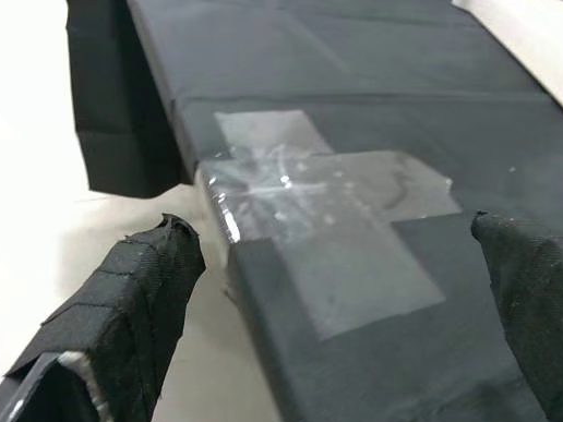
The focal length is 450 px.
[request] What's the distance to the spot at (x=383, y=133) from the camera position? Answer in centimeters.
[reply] Approximately 27.5 cm
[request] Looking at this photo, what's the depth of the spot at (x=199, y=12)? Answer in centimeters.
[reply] Approximately 39.7 cm
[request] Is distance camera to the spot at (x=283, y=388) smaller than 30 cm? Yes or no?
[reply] Yes
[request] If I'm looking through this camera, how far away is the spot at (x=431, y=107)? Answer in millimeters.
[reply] Approximately 319 mm
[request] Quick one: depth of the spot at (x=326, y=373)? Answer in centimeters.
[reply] Approximately 14.5 cm
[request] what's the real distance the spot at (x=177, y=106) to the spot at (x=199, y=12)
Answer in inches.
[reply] Approximately 6.7 in
